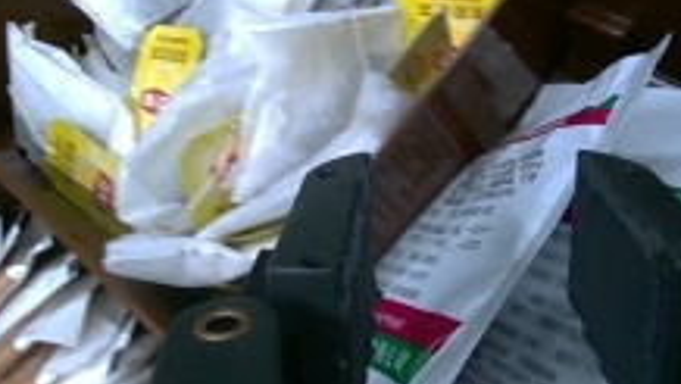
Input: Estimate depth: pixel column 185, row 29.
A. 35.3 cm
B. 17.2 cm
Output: B
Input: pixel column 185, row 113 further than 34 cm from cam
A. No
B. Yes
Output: A
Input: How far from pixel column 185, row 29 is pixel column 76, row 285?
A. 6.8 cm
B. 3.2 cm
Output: A
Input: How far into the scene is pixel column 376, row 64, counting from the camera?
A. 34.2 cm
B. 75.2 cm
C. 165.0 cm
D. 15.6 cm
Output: D
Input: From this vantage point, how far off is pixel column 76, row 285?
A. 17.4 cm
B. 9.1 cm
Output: A
